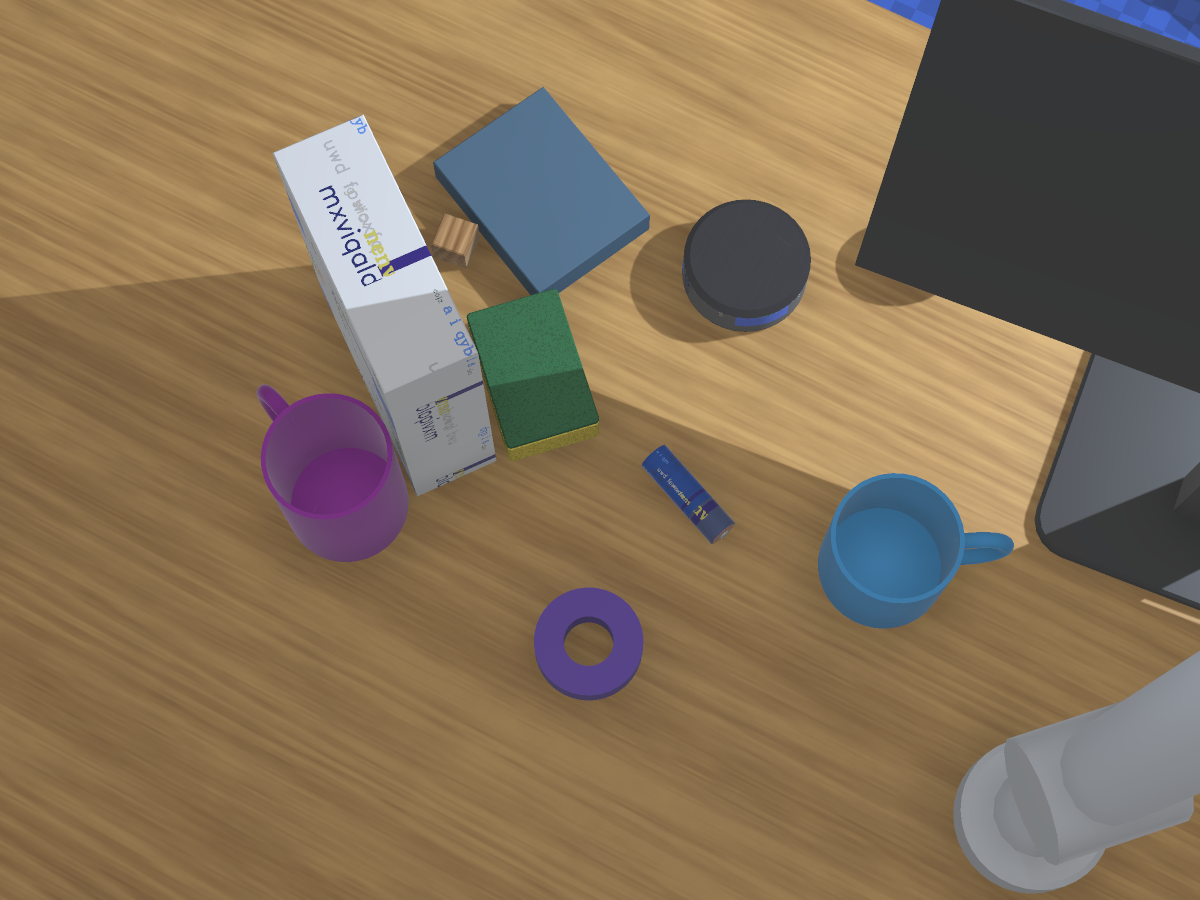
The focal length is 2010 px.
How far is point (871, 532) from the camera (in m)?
1.316
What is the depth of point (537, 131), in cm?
137.4
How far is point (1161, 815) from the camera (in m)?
1.061
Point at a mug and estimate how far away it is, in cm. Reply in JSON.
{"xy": [897, 550], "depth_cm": 131.2}
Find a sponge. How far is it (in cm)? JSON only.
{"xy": [533, 375], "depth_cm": 131.3}
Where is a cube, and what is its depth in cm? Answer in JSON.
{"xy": [455, 240], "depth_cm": 135.2}
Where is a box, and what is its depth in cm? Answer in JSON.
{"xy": [390, 303], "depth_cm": 113.4}
